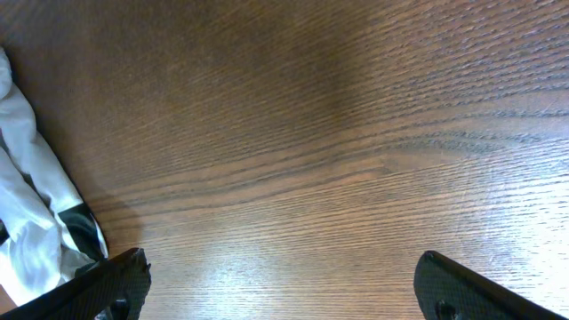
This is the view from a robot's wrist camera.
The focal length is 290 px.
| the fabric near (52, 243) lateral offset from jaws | 0.208 metres to the left |
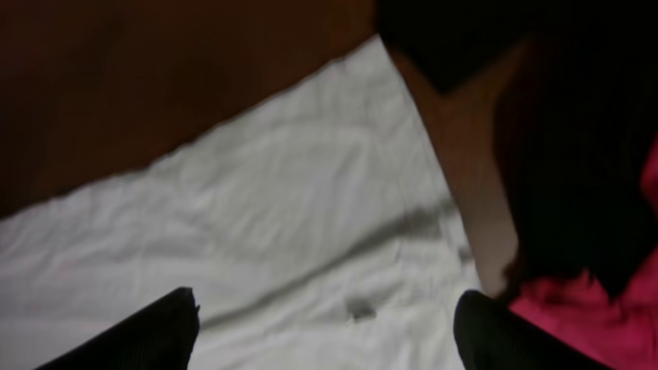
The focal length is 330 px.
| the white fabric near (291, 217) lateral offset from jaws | 0.027 metres to the left |
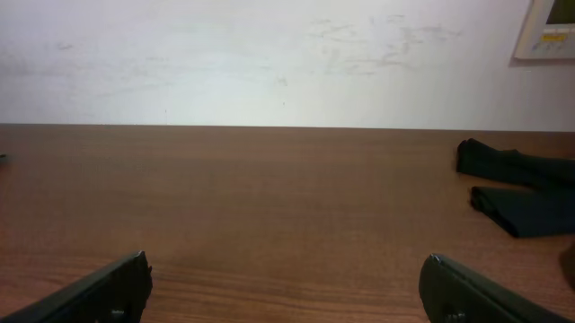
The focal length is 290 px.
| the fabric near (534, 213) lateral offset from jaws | 0.305 metres to the right |
